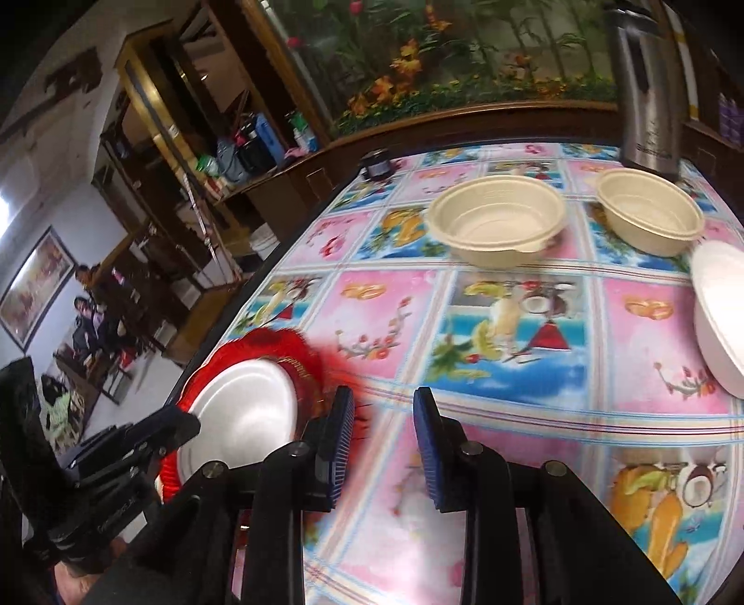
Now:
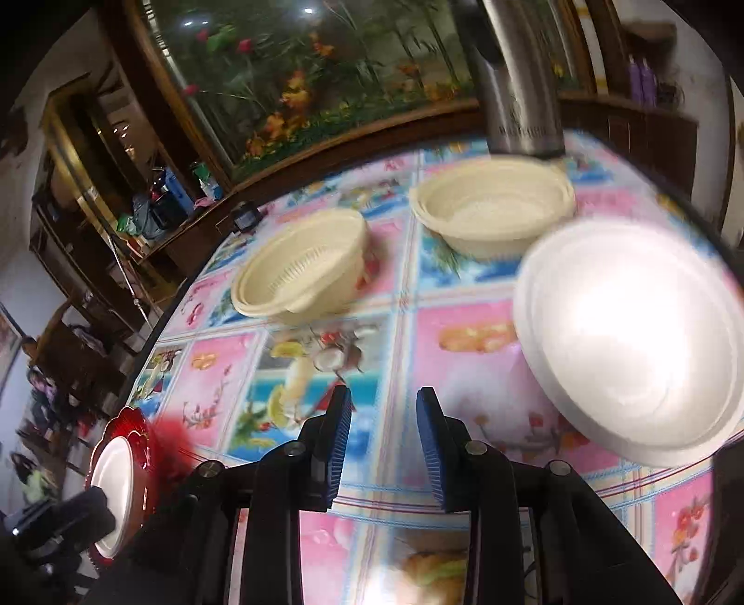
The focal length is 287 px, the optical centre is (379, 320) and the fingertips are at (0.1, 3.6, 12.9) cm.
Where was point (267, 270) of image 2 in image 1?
[453, 213]
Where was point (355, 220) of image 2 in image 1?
[543, 188]
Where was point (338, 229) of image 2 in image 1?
[527, 192]
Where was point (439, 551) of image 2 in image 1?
[640, 464]
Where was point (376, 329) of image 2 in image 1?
[573, 286]
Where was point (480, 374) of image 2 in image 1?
[654, 334]
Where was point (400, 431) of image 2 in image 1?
[607, 368]
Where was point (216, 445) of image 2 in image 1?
[400, 376]
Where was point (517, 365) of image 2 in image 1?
[675, 332]
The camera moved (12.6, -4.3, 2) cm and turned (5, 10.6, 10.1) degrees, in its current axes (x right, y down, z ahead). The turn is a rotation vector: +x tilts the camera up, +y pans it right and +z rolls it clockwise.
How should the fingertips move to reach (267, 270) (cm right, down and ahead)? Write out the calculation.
Match in image 1: (453, 213)
Lens distortion: too large to triangulate
Depth by eye ≈ 29.8 cm
Right of the camera ≈ -12.5 cm
Down from the camera ≈ -5.5 cm
Offset = (right, down, depth) − fingertips = (-12.5, -5.5, 29.8) − (0.1, 3.6, 12.9) = (-12.6, -9.1, 16.9) cm
Would the fingertips close on that exact spot? no
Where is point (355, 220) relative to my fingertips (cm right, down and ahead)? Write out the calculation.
Match in image 1: (543, 188)
Lens distortion: too large to triangulate
Depth by eye ≈ 26.1 cm
Right of the camera ≈ -2.3 cm
Down from the camera ≈ -9.5 cm
Offset = (right, down, depth) − fingertips = (-2.3, -9.5, 26.1) − (0.1, 3.6, 12.9) = (-2.4, -13.1, 13.2) cm
Would the fingertips close on that exact spot? no
